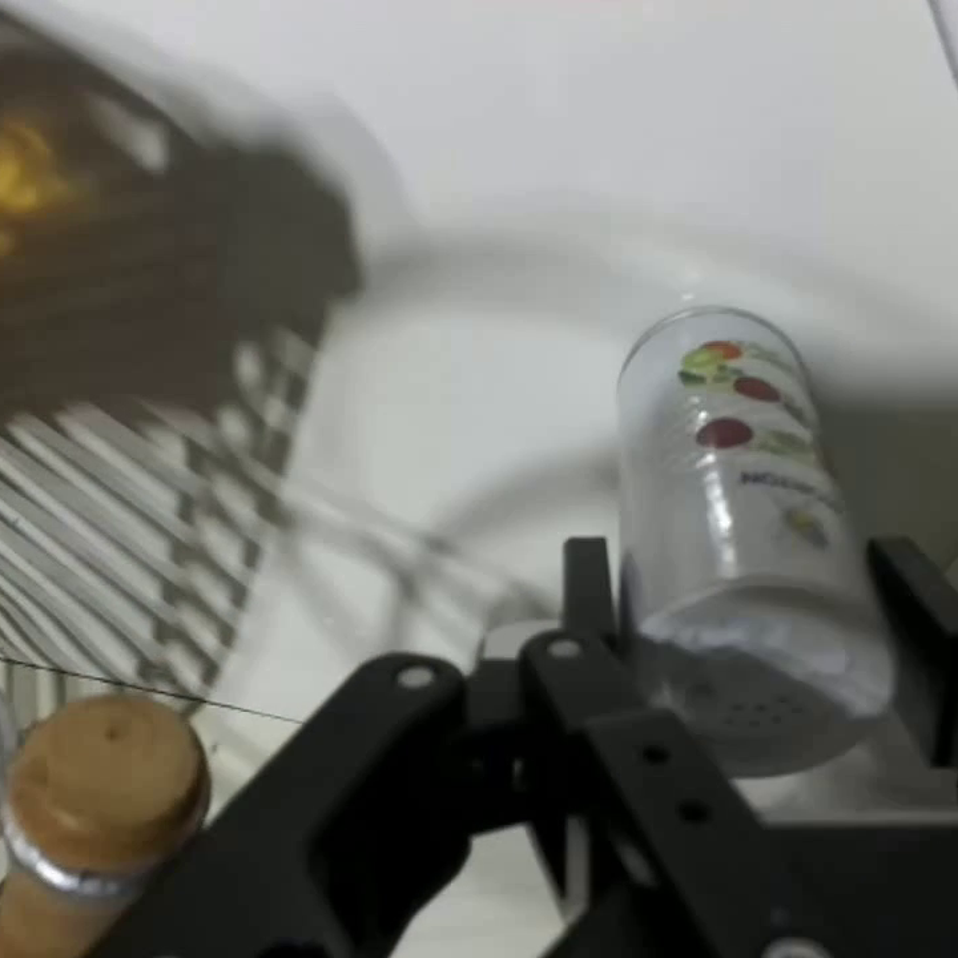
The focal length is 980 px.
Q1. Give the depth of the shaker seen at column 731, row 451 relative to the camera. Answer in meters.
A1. 0.162 m

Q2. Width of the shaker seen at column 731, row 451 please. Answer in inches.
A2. 1.4 in

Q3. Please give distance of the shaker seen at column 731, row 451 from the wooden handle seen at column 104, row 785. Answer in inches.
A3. 4.1 in

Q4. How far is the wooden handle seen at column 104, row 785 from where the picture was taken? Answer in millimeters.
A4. 107 mm

